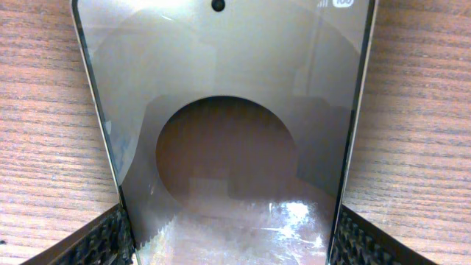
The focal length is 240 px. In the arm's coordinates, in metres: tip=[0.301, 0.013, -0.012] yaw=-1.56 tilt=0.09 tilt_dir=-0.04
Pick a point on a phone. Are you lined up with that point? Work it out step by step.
Phone: pixel (226, 77)
Where the gripper would land: (234, 217)
Error right in the image: about -0.003 m
Error up in the image: about 0.056 m
Image right, in the arm's axes = (cos(yaw), sin(yaw)) = (cos(-1.56), sin(-1.56)) = (0.011, -1.000)
Image up, in the arm's axes = (-sin(yaw), cos(yaw)) = (1.000, 0.011)
Move = error right * image right + error up * image up = -0.003 * (0.011, -1.000) + 0.056 * (1.000, 0.011) = (0.056, 0.004) m
Goal = tip + move = (0.301, 0.013) + (0.056, 0.004) = (0.357, 0.017) m
Length of the move = sqrt(0.056^2 + 0.004^2) = 0.056 m
Lined up (within 0.02 m)? 0.056 >= 0.02, so no
